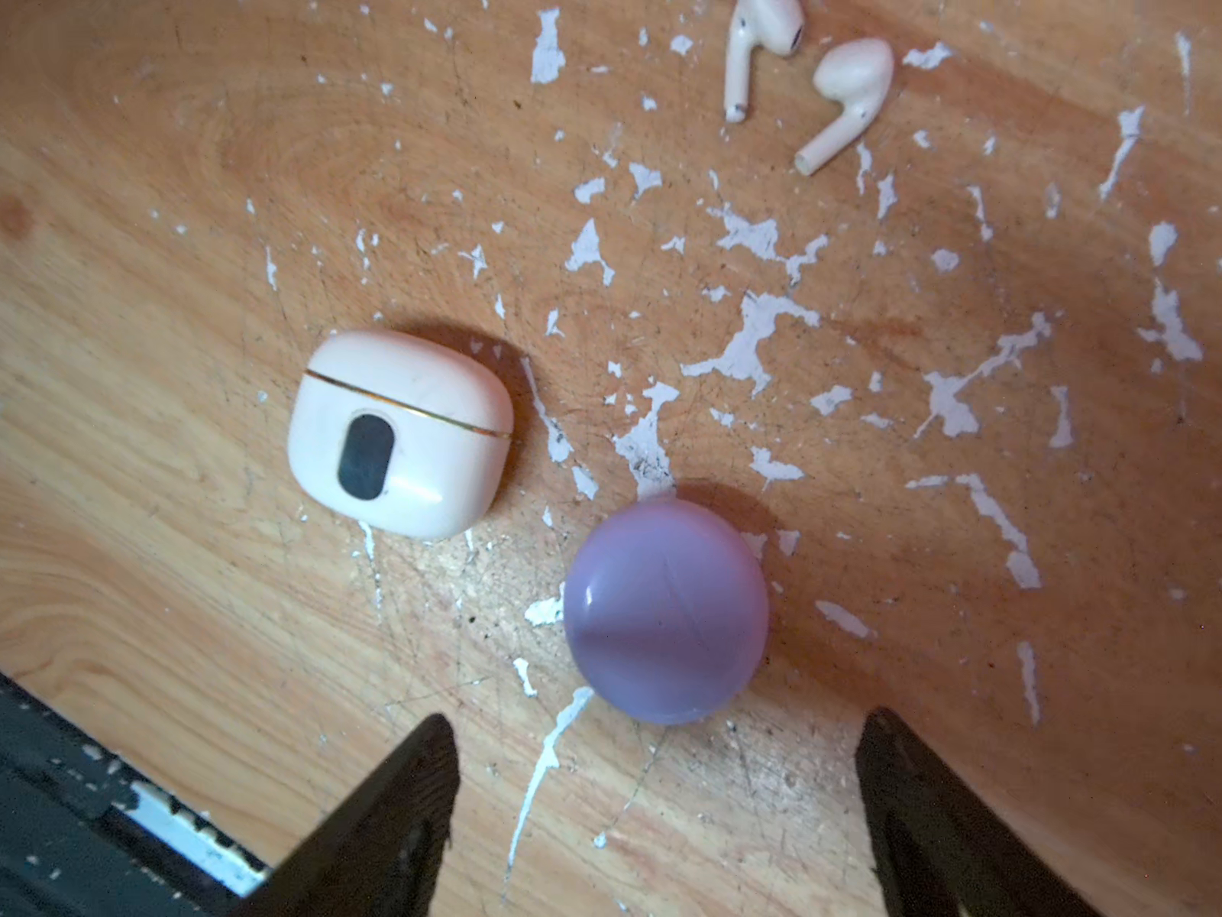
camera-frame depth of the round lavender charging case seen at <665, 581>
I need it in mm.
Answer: 119 mm.
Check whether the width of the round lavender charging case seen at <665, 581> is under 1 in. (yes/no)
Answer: No.
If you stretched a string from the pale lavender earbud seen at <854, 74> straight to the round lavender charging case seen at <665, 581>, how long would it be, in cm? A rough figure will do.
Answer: 12 cm.
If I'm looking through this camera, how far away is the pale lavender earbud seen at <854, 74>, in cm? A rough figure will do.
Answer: 12 cm.
